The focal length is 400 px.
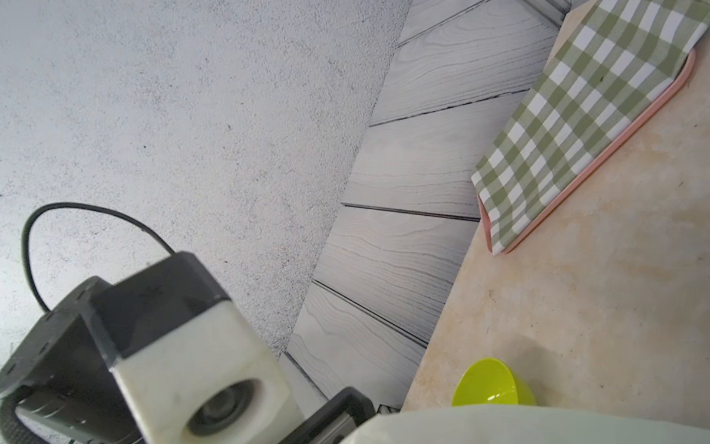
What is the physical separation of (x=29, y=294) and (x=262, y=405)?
0.655 meters

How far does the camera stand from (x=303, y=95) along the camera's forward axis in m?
0.640

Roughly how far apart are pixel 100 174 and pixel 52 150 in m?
0.064

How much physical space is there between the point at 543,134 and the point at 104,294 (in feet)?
1.860

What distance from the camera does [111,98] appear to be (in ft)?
1.972

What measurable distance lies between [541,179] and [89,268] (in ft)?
2.138

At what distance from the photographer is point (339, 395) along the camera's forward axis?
157mm

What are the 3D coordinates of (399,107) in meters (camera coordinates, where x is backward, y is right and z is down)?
(-0.661, 0.074, -0.170)

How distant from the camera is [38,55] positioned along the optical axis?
58.4 cm

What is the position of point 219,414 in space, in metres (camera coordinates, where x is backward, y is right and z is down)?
(-0.110, -0.038, 0.051)

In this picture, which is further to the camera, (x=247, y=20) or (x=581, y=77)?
(x=247, y=20)

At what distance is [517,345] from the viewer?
44.3 cm

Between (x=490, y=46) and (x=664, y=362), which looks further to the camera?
(x=490, y=46)

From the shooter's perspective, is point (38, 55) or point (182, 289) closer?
point (182, 289)

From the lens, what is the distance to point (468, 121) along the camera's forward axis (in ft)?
2.213

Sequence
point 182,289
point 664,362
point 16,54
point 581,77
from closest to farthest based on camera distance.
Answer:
point 182,289
point 664,362
point 581,77
point 16,54

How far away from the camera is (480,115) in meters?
0.676

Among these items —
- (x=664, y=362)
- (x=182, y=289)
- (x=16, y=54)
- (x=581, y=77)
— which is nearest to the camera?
(x=182, y=289)

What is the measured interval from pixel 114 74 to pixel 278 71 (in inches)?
8.83

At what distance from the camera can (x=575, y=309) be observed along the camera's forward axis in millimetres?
387

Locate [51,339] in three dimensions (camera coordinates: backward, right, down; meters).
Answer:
(-0.155, -0.114, 0.042)

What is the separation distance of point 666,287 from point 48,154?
75.1 centimetres

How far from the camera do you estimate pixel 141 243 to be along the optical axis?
2.035 ft
